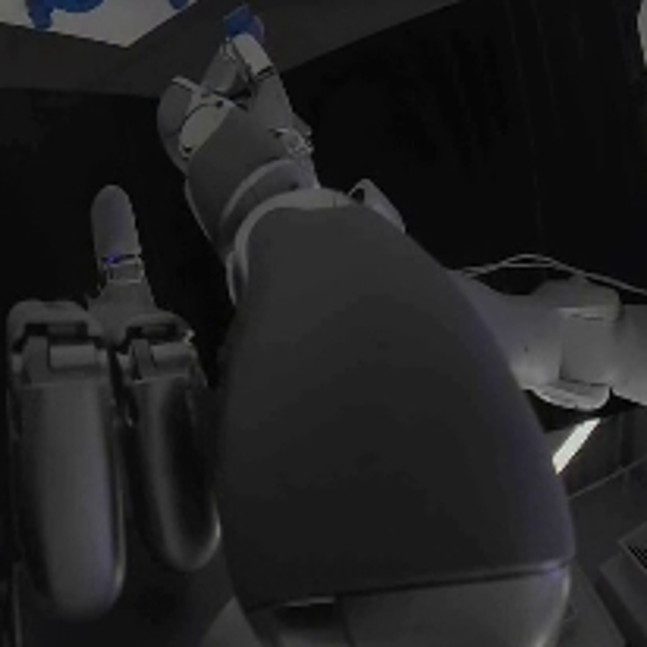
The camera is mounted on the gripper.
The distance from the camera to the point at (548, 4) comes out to 1200 mm.
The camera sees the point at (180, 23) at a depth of 398 mm.
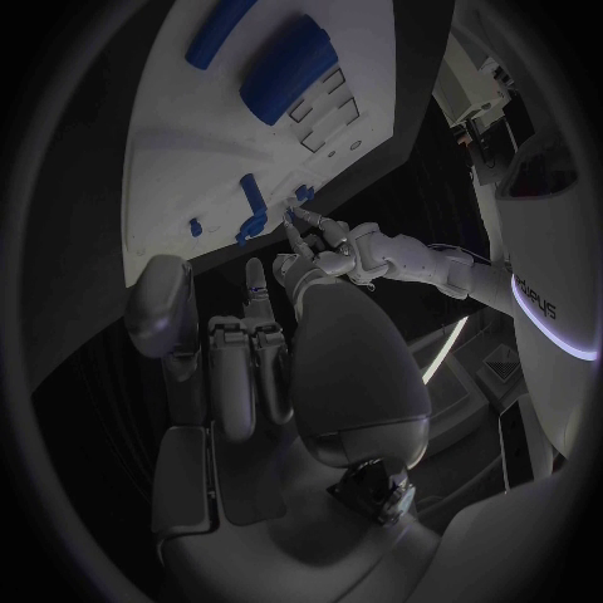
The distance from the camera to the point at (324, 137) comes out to 160 mm.
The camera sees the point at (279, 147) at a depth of 167 mm.
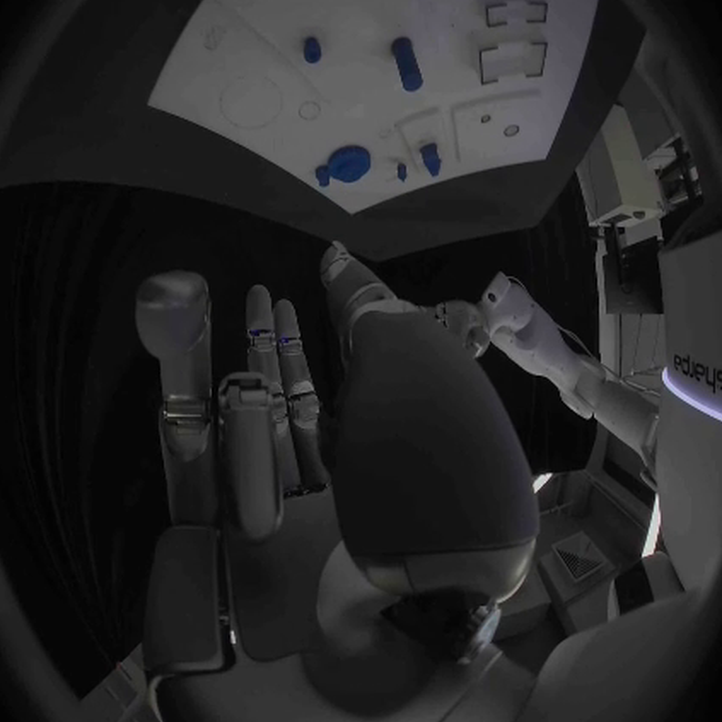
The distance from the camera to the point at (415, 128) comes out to 224 mm.
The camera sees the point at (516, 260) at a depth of 1201 mm.
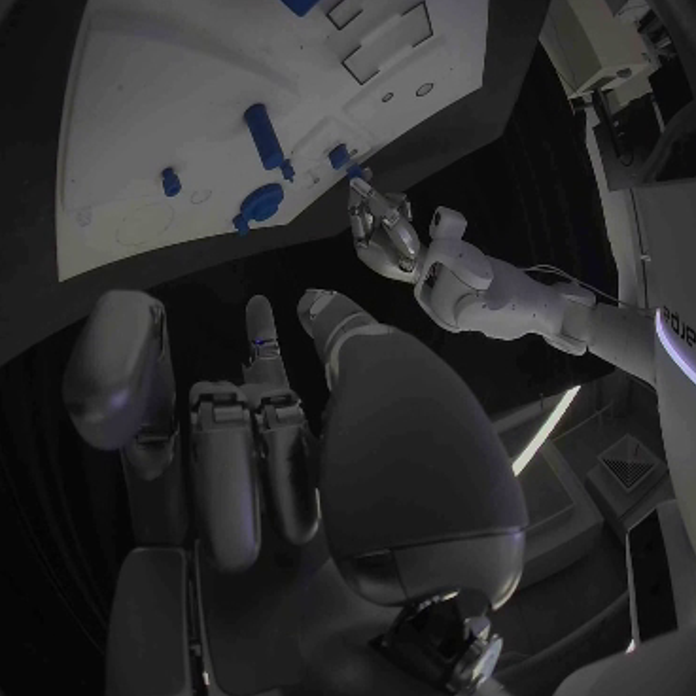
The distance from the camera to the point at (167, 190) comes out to 139 mm.
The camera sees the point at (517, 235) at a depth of 1177 mm.
